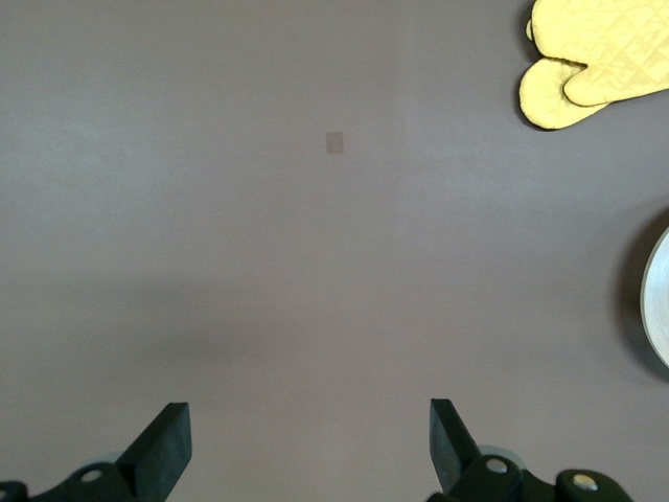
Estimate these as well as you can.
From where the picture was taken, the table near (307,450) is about 0.622 m away.
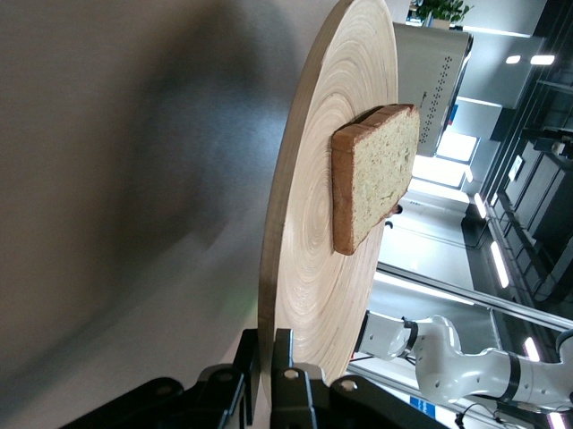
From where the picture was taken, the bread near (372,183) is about 0.250 m away.
